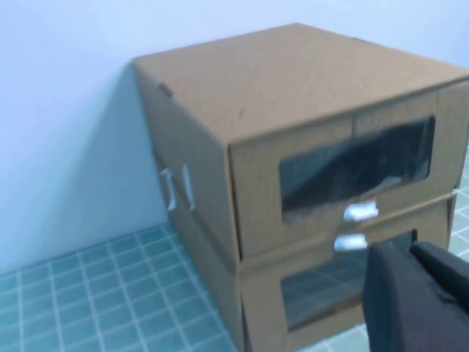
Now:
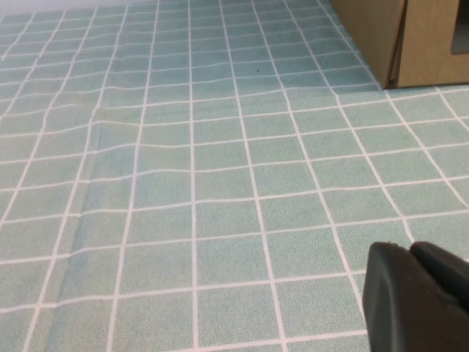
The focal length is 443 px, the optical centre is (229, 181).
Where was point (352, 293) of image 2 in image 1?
out of view
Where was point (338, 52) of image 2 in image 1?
[199, 318]
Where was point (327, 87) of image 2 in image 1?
out of view
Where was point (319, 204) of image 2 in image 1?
out of view
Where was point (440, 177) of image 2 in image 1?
out of view
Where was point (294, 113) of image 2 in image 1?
out of view
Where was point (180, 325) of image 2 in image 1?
out of view
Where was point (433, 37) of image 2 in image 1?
[271, 327]
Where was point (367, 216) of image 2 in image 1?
out of view
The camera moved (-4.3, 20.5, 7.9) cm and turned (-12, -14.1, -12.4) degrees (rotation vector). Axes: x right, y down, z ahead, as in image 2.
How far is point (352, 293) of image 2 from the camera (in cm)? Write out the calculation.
Same point in image 1: out of view, so can't triangulate
Estimated depth ≈ 26.3 cm
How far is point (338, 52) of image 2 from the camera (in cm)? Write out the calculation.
Same point in image 1: (199, 318)
Lens distortion: small
With the camera's turn undone = (199, 318) rotated by (12, 14.1, 12.4) degrees = (289, 224)
Parallax in y = 224 - 52 = 172 px
Pixels from centre = 224 - 181 = 43 px
Depth = (focal length × move down - pixels from centre × move ahead) / parallax = (443 × 20.5 - 43 × 7.9) / 172 = (9081.5 - 339.7) / 172 = 8741.8 / 172 = 50.8 cm
